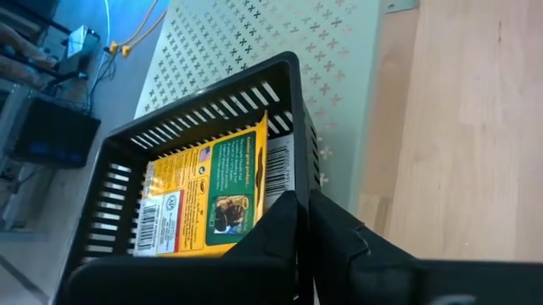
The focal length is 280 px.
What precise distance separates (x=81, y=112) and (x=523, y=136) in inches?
121.61

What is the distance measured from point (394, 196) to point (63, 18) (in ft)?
16.43

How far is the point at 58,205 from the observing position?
8.025 feet

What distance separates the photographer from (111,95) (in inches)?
98.41

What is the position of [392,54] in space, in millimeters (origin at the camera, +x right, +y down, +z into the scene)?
(138, -117, 318)

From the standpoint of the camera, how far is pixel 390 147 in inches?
11.47

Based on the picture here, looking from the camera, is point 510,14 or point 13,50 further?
point 13,50

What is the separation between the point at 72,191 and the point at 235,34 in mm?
2801

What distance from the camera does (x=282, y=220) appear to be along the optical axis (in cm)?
7.7

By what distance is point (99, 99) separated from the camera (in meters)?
2.60

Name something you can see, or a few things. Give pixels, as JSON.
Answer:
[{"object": "yellow-green crayon box", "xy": [212, 195]}]

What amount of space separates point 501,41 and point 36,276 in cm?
323.2

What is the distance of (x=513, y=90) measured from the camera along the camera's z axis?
0.25 m

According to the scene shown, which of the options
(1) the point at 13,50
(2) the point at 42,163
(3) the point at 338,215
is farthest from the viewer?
(1) the point at 13,50

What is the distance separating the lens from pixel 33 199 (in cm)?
261.5

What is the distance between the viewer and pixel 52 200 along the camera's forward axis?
2536mm

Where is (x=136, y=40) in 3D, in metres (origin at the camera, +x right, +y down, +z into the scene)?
(-1.288, -1.076, 2.545)

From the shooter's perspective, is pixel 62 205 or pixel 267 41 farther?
pixel 62 205
